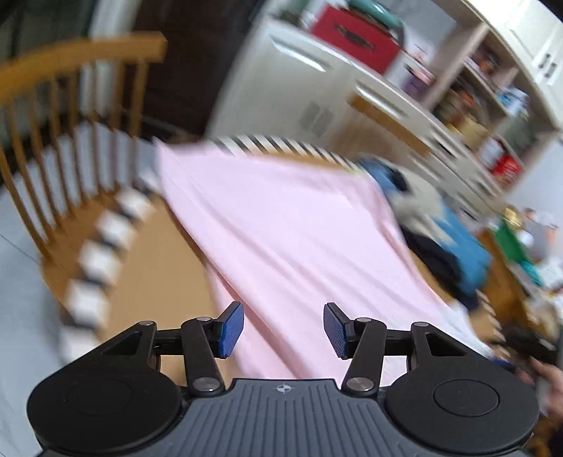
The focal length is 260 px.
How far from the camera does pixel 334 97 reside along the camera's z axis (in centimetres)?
104.5

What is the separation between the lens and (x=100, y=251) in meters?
0.223

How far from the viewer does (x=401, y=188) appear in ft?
1.736

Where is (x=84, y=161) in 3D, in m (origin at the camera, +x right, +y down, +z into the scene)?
(-1.187, -0.491, 1.181)

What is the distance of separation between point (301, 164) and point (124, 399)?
1.737 feet

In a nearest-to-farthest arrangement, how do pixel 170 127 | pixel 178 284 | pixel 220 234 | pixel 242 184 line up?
1. pixel 178 284
2. pixel 220 234
3. pixel 242 184
4. pixel 170 127

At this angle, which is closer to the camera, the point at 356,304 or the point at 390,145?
the point at 356,304

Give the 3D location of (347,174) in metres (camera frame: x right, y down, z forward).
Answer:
(0.148, -0.161, 0.588)

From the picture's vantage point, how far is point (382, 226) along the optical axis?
1.633ft

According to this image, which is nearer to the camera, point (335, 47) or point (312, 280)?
point (312, 280)

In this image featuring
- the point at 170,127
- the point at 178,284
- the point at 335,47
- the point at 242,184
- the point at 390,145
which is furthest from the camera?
the point at 170,127

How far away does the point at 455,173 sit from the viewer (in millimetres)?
1182

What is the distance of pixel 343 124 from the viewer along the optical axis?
1.045 metres

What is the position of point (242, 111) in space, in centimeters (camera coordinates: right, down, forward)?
(-19.6, -63.3, 114.1)

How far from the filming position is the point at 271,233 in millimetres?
359

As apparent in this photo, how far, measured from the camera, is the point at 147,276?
0.236 metres

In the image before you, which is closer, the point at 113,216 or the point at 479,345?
the point at 113,216

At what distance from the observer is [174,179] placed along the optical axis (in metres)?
0.335

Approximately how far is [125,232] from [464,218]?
1.479 m

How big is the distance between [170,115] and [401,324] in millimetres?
1951

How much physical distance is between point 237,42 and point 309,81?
698 millimetres

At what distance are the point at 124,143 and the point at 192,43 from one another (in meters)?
0.802

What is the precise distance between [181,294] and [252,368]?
3.94 inches
